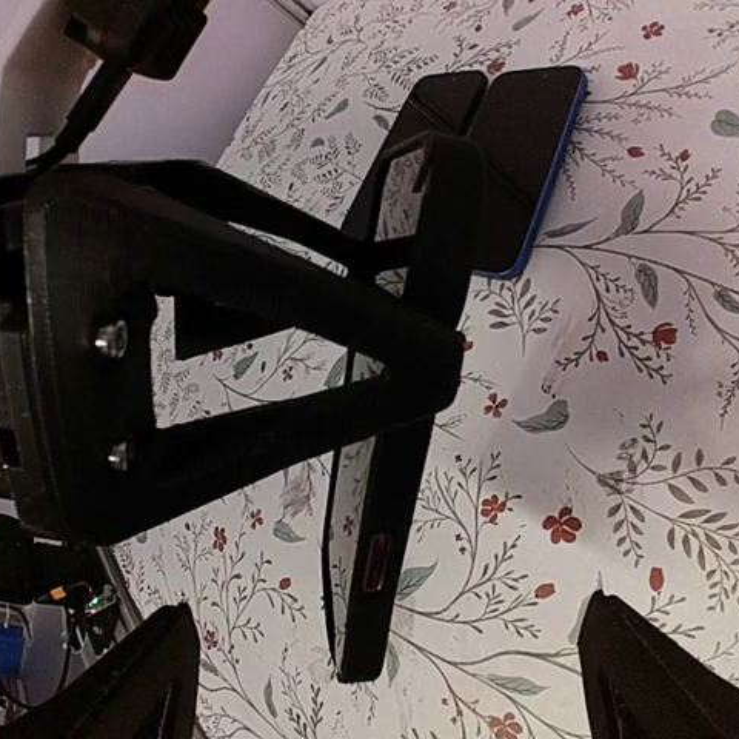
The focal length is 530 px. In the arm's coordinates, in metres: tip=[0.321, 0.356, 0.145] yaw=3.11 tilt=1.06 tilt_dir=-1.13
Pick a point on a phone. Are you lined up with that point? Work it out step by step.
Phone: pixel (524, 122)
Where the gripper would land if lowered vertically: (599, 604)
Offset right in the image ≈ 0.015 m (measured in the arm's xy plane; from this camera angle, the point appears left of the landing spot)
Offset up in the image ≈ 0.259 m
Image right, in the arm's axes = (cos(yaw), sin(yaw)) = (cos(3.11), sin(3.11)) = (-1.000, 0.032)
Image up, in the arm's axes = (-sin(yaw), cos(yaw)) = (-0.032, -1.000)
Move = offset right × image right + offset up × image up = 0.015 × (-1.000, 0.032) + 0.259 × (-0.032, -1.000) = (-0.023, -0.259) m
Target = tip + move = (0.321, 0.356) + (-0.023, -0.259) = (0.298, 0.097) m
Length of the move = √((-0.023)² + (-0.259)²) = 0.260 m
Lined up (within 0.02 m)? 0.260 ≥ 0.02, so no
